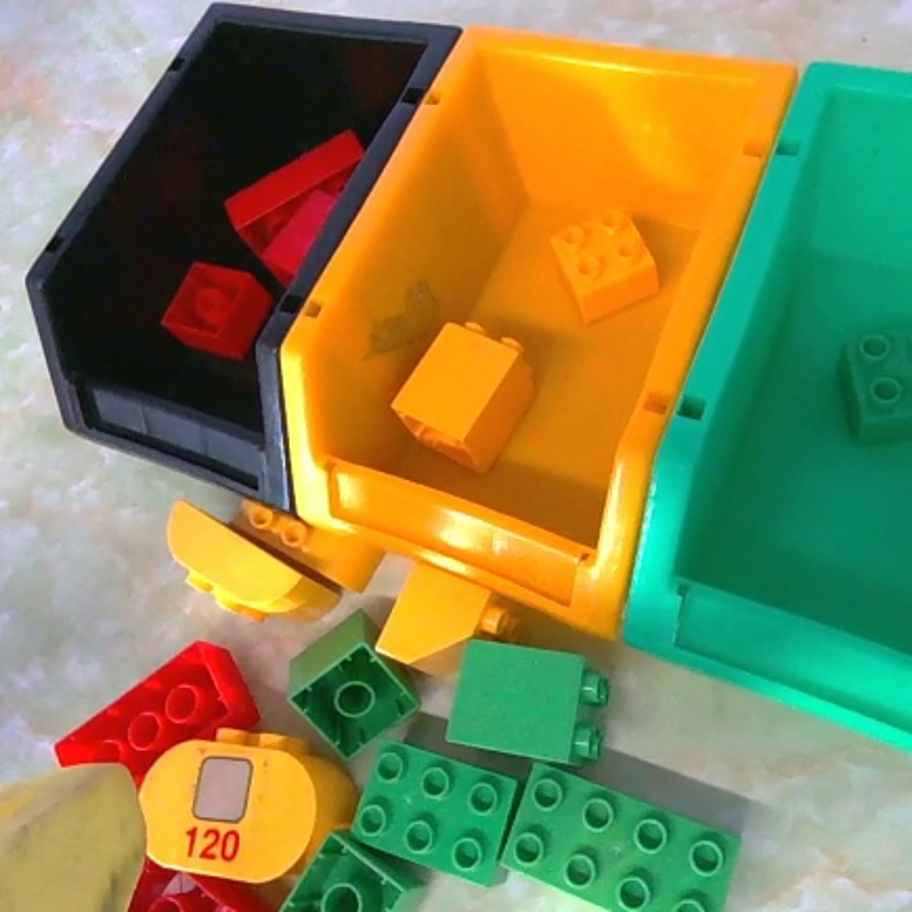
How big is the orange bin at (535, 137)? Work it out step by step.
Real span ≈ 18.1 cm
Opposite edges: (426, 560), (593, 45)
Span in pixels = √((593 − 426)² + (560 − 45)²) = 541 px
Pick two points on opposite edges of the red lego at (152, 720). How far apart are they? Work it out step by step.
Real span ≈ 6.7 cm
Opposite edges: (67, 765), (242, 675)
Span in pixels = √((242 − 67)² + (765 − 675)²) = 197 px
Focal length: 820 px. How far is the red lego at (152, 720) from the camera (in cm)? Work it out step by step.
Depth = focal length × real span ÷ span in pixels = 820 × 6.7 ÷ 197 = 27.9 cm
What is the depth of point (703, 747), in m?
0.257
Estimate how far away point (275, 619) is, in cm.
30.9
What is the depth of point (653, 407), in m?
0.217
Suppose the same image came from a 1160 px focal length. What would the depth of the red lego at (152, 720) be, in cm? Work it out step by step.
Depth = focal length × real span ÷ span in pixels = 1160 × 6.7 ÷ 197 = 39.5 cm
